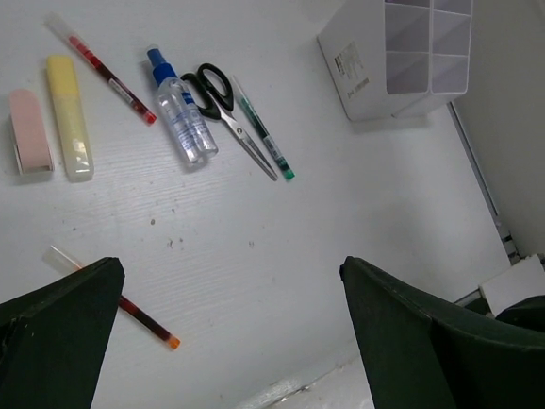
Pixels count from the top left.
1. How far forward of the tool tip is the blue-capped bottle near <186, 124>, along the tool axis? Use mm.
232 mm
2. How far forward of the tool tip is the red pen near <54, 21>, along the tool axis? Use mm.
305 mm
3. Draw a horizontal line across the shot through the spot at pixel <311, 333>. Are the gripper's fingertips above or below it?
Above
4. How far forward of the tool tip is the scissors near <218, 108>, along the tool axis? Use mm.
285 mm
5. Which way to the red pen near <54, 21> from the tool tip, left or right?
Left
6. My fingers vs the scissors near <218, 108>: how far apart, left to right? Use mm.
26 mm left
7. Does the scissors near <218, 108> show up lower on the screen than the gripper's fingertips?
No
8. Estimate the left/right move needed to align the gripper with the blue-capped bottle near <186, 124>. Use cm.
5.5 cm left
